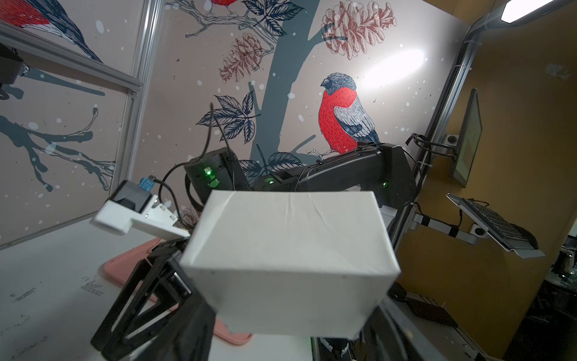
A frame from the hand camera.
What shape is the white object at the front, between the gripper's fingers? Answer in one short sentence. It is a rectangular block shape with flat sides.
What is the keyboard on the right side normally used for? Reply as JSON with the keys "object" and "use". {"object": "keyboard", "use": "typing text and commands into a computer"}
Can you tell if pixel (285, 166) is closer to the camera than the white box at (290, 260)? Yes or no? No.
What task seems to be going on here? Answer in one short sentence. The gripper seems to be holding up a white box.
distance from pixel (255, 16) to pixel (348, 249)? 0.786 m.
